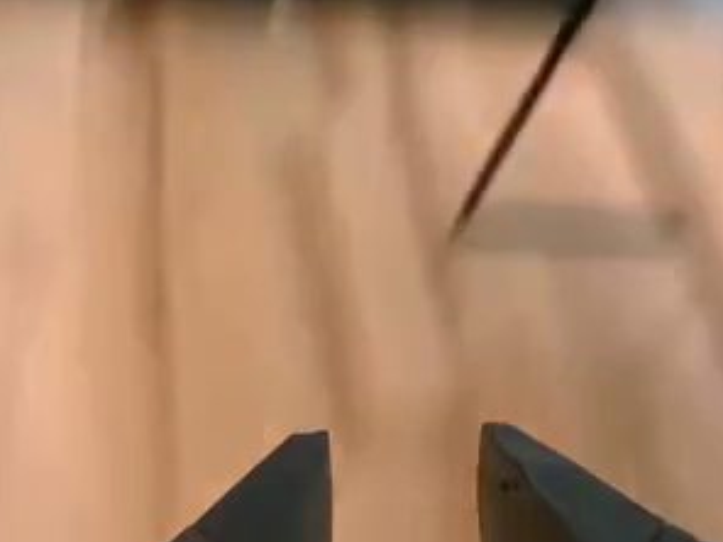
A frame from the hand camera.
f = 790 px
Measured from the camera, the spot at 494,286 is 0.43 meters away.
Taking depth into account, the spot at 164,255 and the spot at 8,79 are 0.15 meters apart.
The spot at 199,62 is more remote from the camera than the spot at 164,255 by 0.10 meters.
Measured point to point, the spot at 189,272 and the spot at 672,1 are 0.48 meters apart.
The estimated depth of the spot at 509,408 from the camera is 0.38 meters.
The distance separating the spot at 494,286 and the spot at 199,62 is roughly 0.22 meters.
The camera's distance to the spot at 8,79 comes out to 0.44 meters.
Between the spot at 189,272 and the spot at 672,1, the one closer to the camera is the spot at 189,272.
